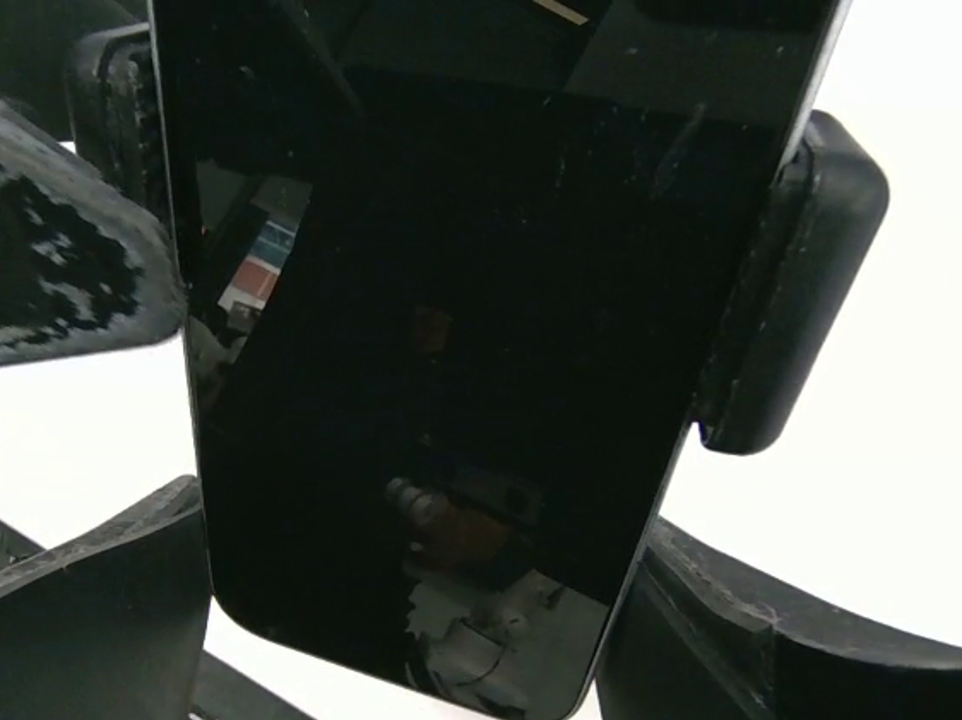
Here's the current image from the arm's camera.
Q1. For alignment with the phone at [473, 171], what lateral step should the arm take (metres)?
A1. Probably 0.009 m right.

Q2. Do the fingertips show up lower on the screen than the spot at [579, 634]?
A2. No.

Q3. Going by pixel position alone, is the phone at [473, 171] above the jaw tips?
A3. Yes.

